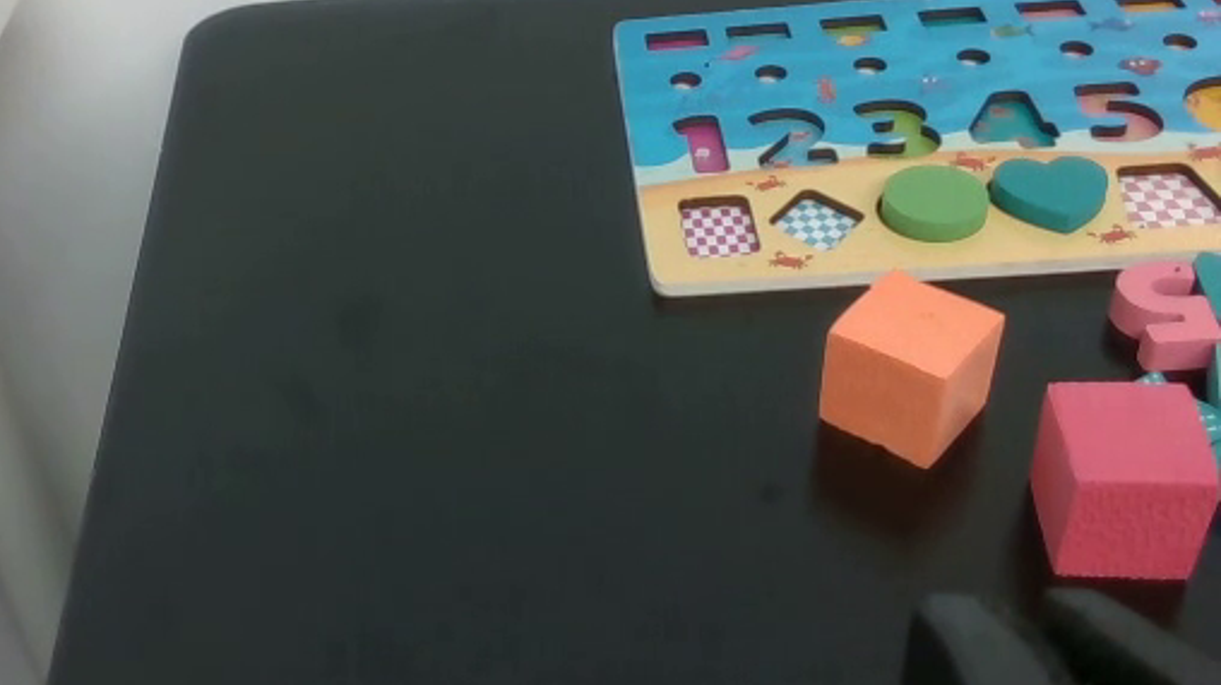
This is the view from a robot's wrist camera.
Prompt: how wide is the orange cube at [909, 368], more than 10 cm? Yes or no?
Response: no

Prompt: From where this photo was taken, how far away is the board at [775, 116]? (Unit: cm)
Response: Around 55.5 cm.

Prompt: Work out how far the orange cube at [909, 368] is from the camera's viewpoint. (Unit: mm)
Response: About 395 mm from the camera.

